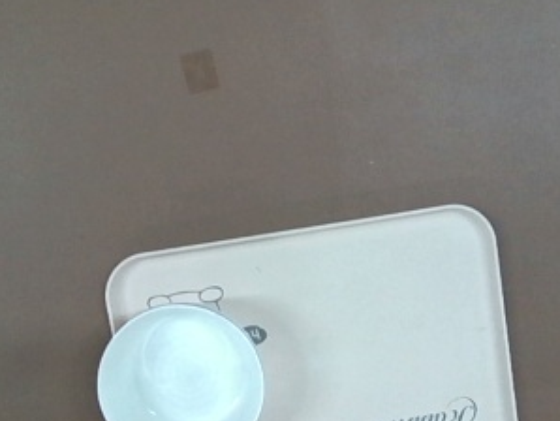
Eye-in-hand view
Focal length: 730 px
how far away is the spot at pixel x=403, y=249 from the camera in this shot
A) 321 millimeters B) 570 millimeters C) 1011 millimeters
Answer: B
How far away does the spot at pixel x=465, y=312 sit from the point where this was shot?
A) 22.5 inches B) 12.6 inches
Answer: A
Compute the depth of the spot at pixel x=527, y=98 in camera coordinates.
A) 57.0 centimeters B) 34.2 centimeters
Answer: A
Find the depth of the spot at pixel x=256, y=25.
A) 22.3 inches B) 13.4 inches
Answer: A
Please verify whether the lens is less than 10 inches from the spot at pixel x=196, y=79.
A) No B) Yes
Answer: A
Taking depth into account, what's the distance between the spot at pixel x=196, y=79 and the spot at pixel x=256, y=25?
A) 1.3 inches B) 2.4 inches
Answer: B
